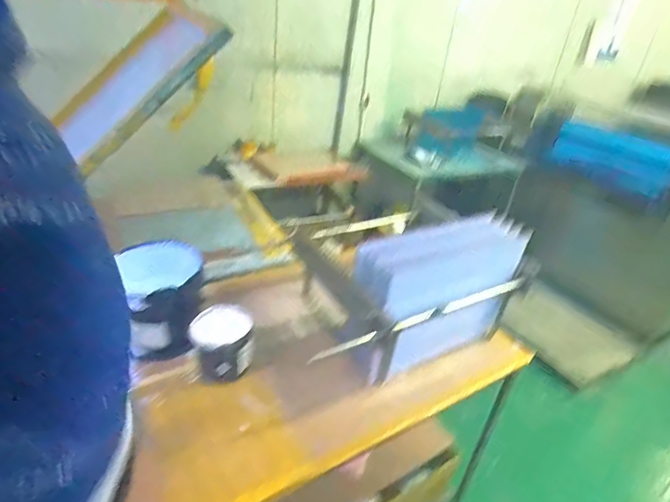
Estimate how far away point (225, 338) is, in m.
0.874
